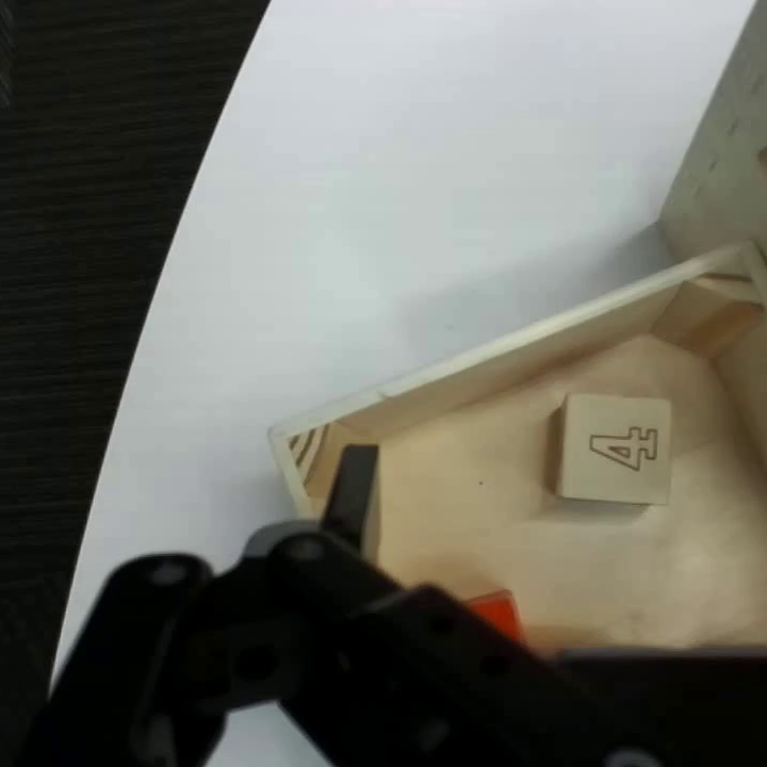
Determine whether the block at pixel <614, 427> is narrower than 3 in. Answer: Yep.
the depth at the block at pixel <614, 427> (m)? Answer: Maybe 0.234 m.
